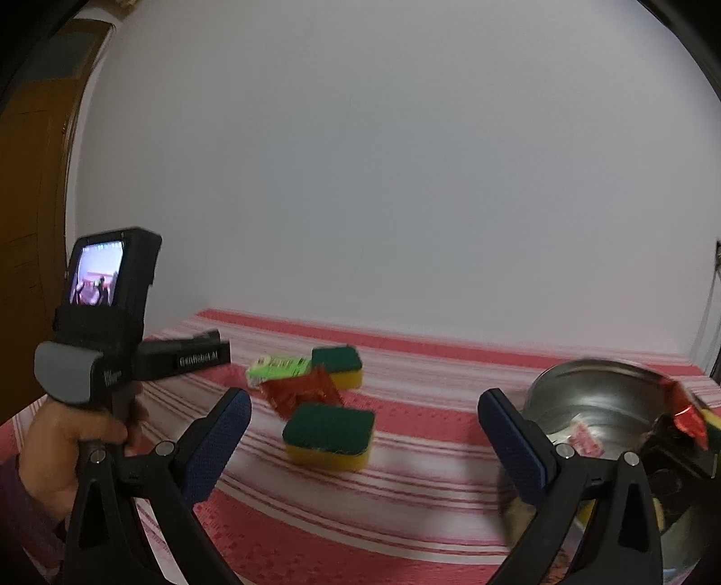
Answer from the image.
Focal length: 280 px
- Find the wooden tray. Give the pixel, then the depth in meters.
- No wooden tray in view, so I can't say.
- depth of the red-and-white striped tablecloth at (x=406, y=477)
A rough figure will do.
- Depth: 0.20 metres.
